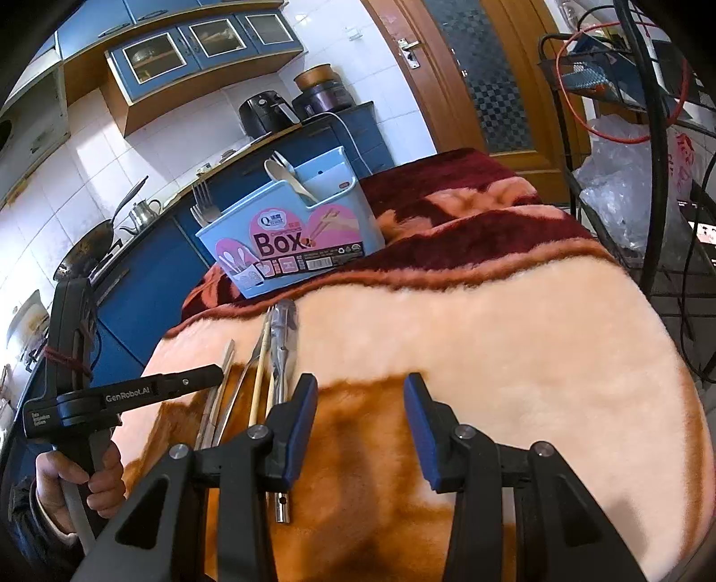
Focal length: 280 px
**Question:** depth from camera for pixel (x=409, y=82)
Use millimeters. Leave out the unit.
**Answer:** 1005

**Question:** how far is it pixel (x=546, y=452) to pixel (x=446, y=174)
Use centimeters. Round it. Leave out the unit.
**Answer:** 38

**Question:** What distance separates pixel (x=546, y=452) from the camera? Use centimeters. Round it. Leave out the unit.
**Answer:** 6

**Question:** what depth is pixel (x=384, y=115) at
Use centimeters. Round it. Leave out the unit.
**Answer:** 128

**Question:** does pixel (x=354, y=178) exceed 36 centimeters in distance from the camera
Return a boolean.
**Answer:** False

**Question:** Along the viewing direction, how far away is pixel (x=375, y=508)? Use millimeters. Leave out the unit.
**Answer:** 100

